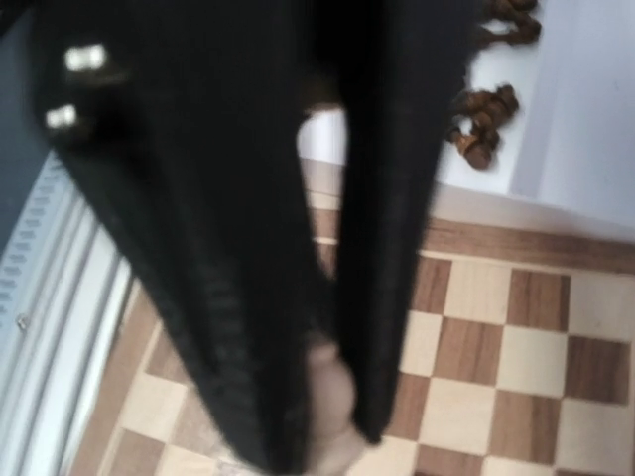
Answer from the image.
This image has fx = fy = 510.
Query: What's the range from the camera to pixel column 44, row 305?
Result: about 13.0 inches
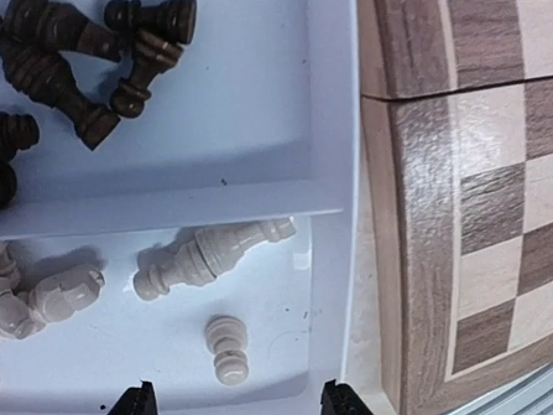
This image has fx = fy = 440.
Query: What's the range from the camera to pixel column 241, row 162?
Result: about 5.8 inches
